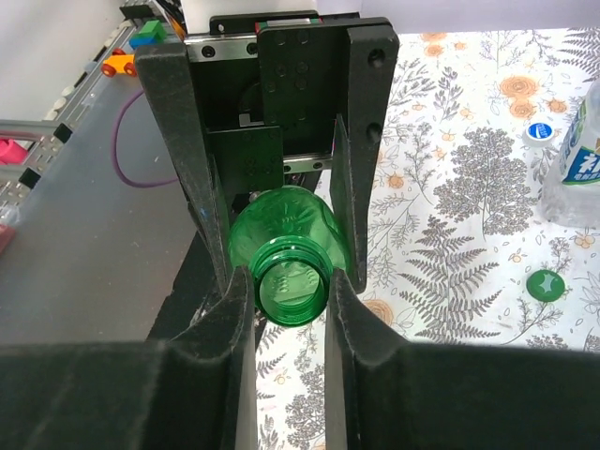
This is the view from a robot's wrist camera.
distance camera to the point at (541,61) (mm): 492
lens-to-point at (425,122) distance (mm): 494
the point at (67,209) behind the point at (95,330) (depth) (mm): 132
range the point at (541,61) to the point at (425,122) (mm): 178
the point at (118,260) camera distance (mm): 521
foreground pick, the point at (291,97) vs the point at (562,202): point at (291,97)
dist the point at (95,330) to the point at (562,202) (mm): 556
